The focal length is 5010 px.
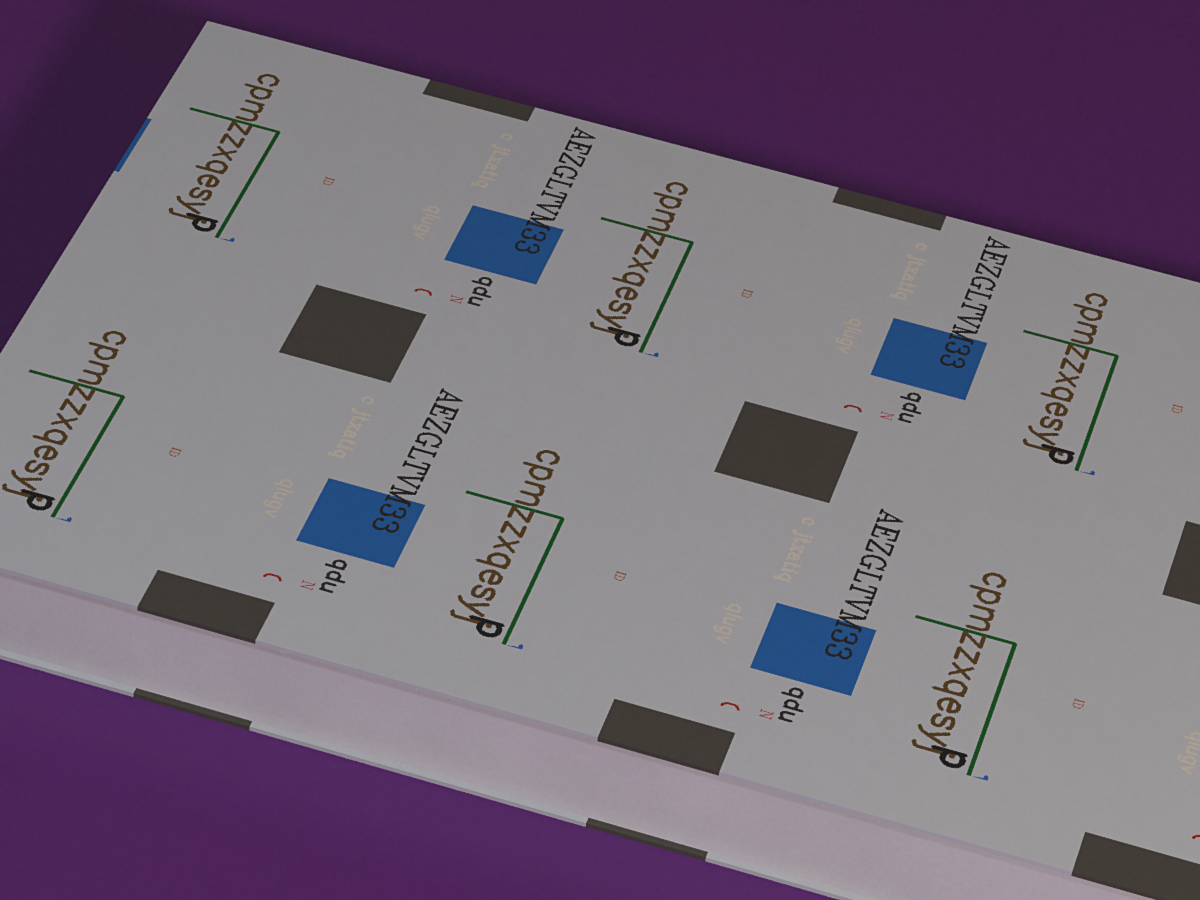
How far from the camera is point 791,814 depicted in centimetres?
89.5

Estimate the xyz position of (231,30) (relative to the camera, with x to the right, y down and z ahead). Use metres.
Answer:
(-0.076, -0.087, 1.038)

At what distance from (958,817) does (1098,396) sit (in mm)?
121

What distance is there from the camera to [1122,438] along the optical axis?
96.9 centimetres

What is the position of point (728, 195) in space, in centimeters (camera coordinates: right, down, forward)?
(2.6, -5.1, 101.3)

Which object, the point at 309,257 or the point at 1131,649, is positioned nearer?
the point at 1131,649

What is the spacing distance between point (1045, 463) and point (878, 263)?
0.210 ft

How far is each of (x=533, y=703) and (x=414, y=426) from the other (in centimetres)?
7.6

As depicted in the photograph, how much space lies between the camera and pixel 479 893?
89.6 cm

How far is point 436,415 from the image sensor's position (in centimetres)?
95.5

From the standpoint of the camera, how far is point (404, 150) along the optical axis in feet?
3.325

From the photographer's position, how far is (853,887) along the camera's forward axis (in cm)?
90.2

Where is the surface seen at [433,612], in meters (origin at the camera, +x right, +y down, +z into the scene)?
(-0.030, 0.030, 0.914)

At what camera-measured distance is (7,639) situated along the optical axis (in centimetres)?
92.6

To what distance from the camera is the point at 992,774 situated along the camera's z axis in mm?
897

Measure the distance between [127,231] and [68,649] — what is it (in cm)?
10.2

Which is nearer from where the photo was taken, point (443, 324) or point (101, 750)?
point (101, 750)

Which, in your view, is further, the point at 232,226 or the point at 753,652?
the point at 232,226

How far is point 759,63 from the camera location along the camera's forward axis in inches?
42.71

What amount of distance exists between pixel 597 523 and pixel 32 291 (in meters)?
0.141

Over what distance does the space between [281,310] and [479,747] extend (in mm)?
112
